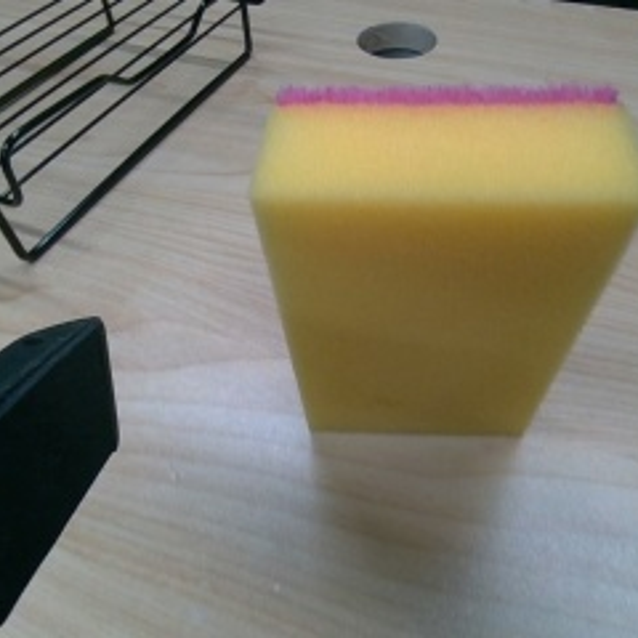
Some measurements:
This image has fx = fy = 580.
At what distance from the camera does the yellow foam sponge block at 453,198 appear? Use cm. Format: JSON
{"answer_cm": 9.9}
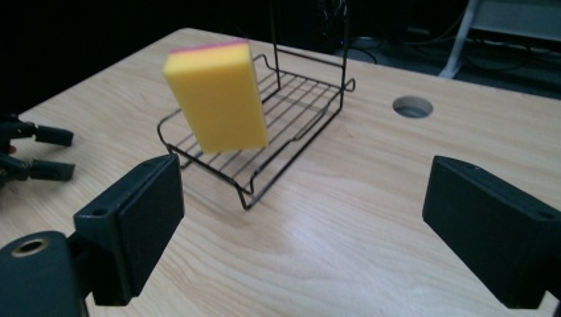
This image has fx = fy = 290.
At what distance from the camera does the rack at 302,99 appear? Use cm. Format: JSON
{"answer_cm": 41.5}
